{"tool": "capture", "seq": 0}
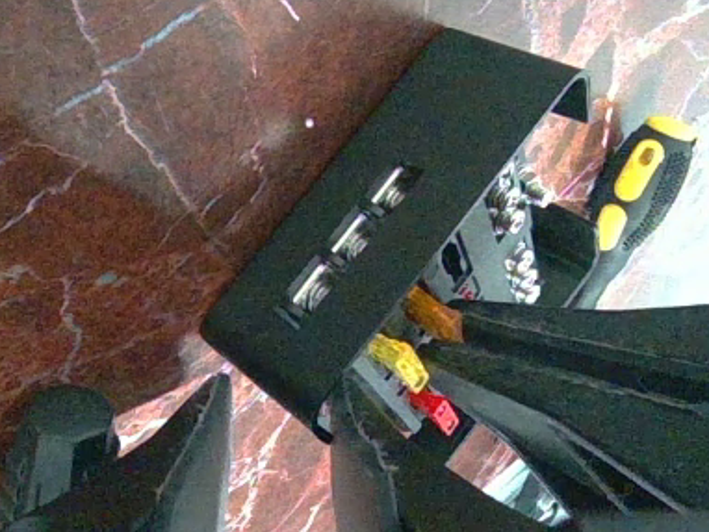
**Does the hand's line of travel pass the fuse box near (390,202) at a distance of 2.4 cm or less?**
no

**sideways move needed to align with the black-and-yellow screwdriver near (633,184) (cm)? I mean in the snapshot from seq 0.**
right by 13.0 cm

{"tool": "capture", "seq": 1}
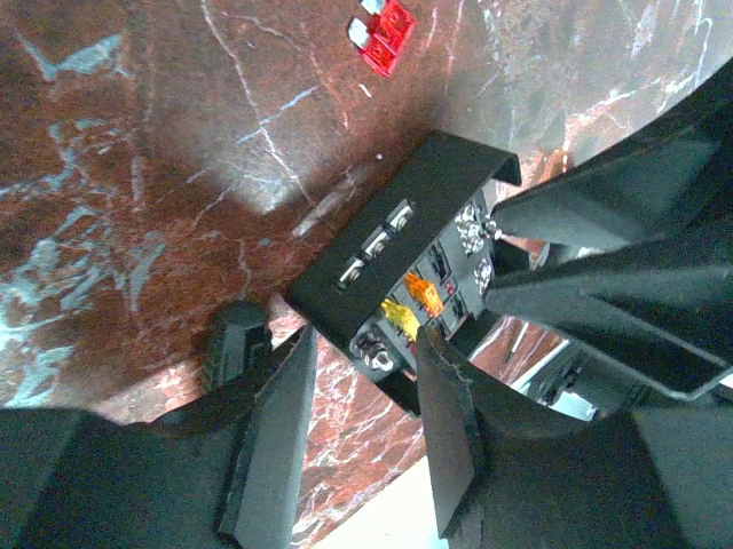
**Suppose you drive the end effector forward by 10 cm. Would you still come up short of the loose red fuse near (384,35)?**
no

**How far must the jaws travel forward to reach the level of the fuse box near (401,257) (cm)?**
about 1.2 cm

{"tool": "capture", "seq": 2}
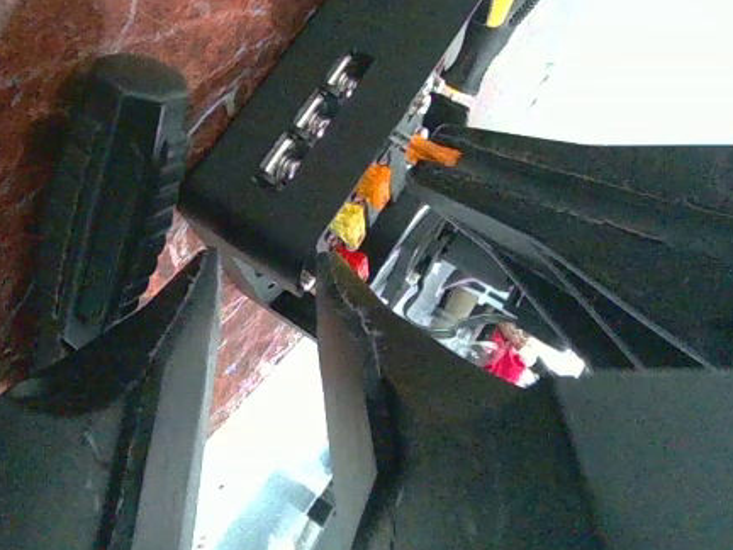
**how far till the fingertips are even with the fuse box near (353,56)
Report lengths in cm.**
about 3.7 cm

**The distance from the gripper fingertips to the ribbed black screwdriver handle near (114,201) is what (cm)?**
about 5.7 cm

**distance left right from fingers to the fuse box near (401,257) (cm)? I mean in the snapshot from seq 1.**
right by 1.7 cm

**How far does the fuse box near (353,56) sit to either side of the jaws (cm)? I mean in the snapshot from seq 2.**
right by 2.5 cm

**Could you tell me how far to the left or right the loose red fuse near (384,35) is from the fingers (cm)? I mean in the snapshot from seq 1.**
right by 1.1 cm

